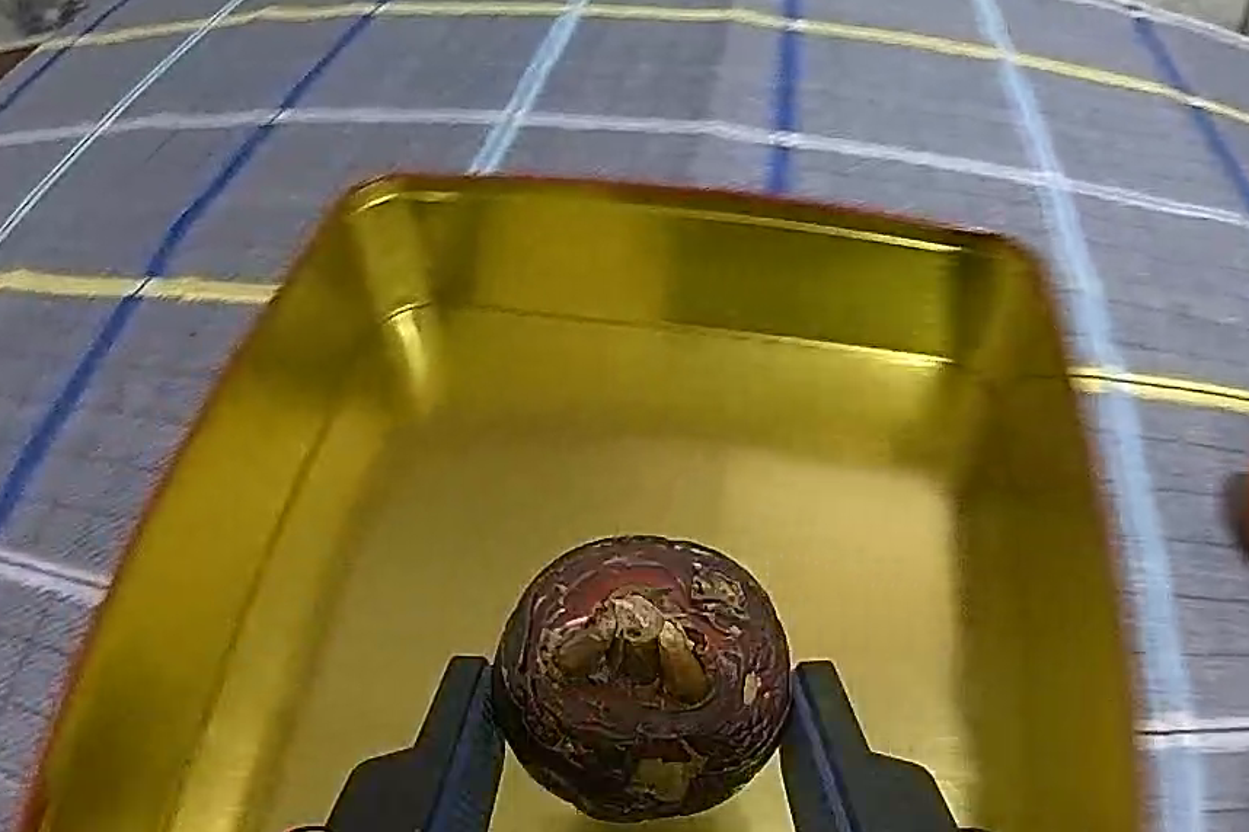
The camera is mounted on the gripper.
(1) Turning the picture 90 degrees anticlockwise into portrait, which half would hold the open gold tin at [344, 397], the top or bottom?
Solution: bottom
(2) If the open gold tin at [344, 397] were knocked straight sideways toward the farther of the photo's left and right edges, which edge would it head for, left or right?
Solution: right
